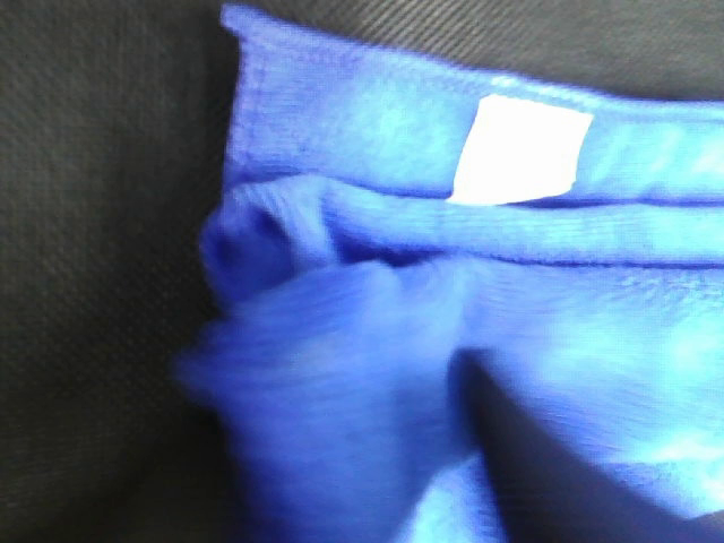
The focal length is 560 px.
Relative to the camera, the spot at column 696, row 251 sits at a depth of 14.2 cm.
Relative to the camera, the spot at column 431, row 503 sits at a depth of 8.5 cm.
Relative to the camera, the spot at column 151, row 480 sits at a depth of 7.2 cm.
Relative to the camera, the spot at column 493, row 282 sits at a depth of 11.8 cm.
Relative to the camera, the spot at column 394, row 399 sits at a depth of 8.6 cm.
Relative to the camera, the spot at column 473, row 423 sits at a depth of 8.9 cm.
